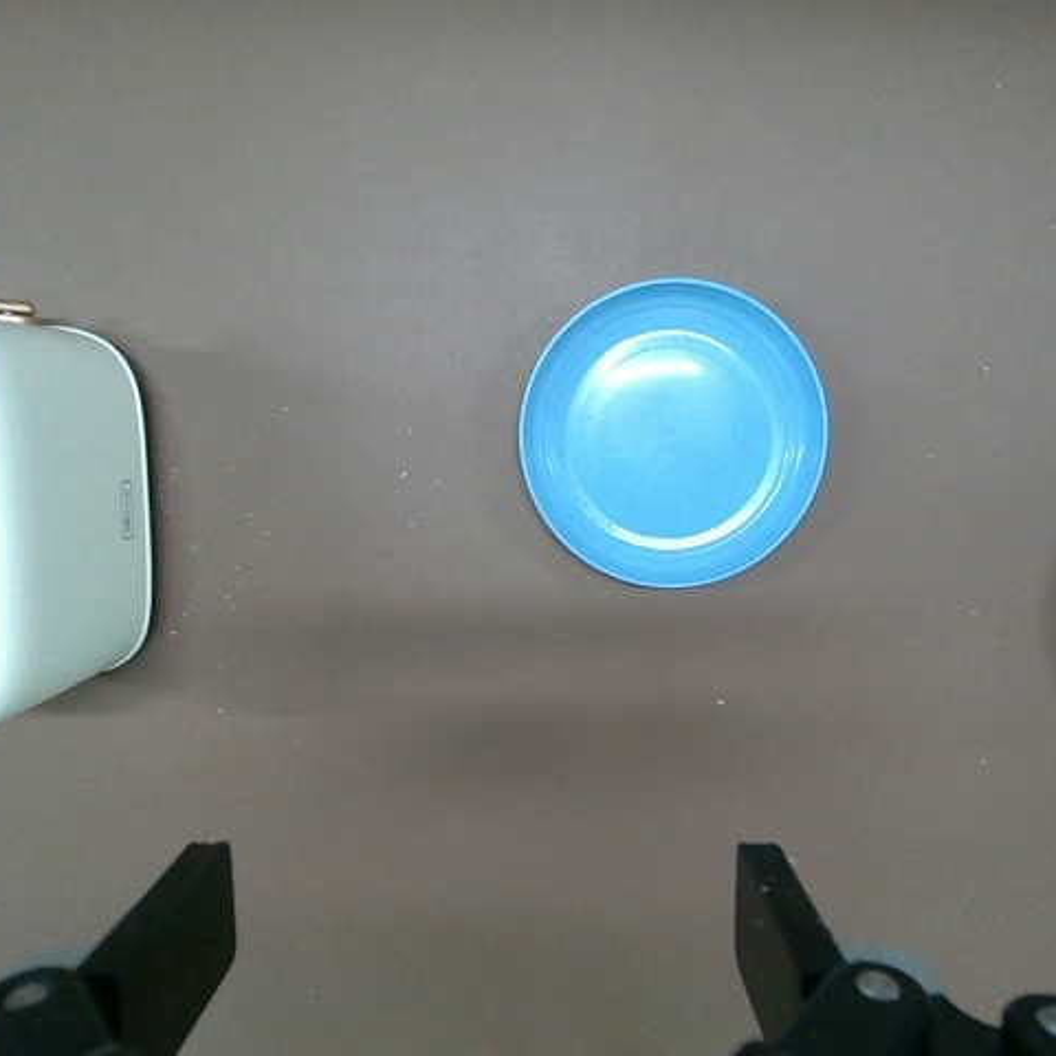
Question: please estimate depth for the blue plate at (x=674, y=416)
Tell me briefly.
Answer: Relative to the camera, the blue plate at (x=674, y=416) sits at a depth of 56.0 centimeters.

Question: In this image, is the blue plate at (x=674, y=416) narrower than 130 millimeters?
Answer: Nope.

